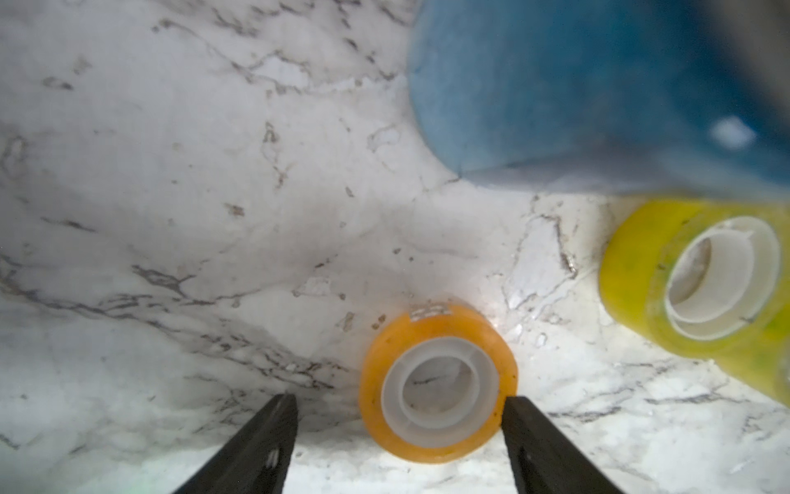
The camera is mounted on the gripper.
Fingertips to the orange tape roll near [437, 384], what's the distance? -> 1.6 cm
